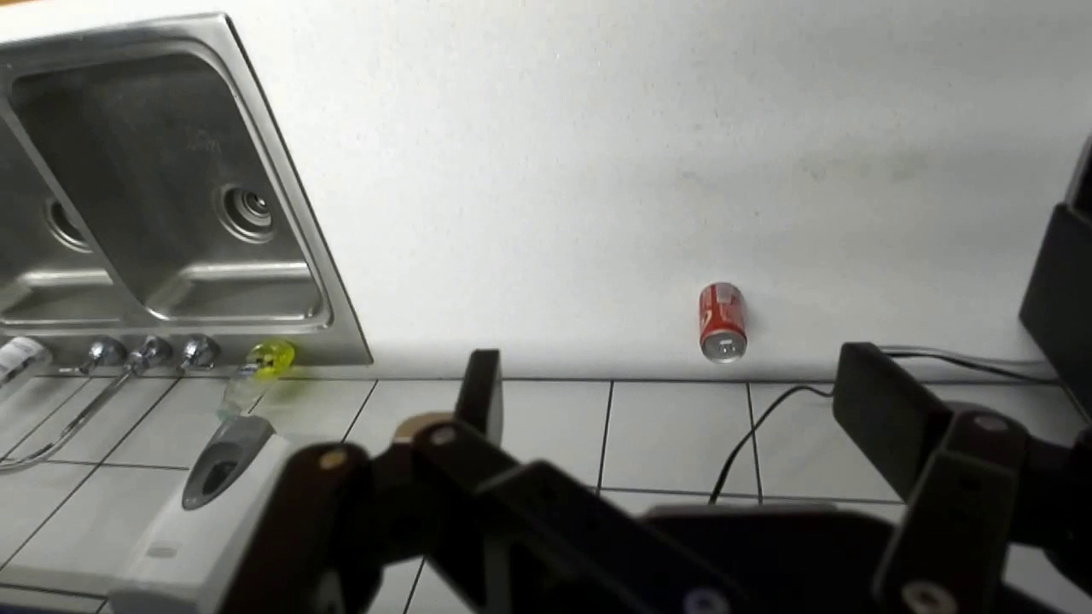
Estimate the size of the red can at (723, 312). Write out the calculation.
Physical size ≈ 10.6 cm
Opposite edges: (723, 282), (723, 362)
Apparent size = 362 - 282 = 80 px
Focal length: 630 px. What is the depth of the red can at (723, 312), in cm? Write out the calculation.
Distance from the camera = focal length × physical size / apparent size = 630 × 10.6 / 80 = 83.5 cm
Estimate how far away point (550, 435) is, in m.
0.870
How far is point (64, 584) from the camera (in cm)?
75.6
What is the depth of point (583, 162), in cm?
75.9
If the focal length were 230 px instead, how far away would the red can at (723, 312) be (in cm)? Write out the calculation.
Distance from the camera = focal length × physical size / apparent size = 230 × 10.6 / 80 = 30.5 cm
